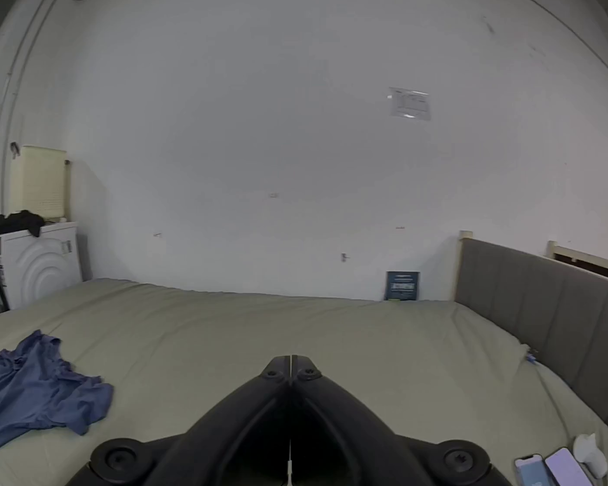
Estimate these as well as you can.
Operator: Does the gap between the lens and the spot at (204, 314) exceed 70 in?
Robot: No.
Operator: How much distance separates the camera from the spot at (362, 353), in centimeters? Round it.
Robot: 65 cm.
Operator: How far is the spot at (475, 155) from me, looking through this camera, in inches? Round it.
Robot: 42 in.
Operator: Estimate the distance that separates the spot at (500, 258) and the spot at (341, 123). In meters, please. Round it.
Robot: 0.91 m.
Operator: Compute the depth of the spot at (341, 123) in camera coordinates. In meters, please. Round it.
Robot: 1.10 m.
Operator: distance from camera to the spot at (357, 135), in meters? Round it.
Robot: 1.10 m.
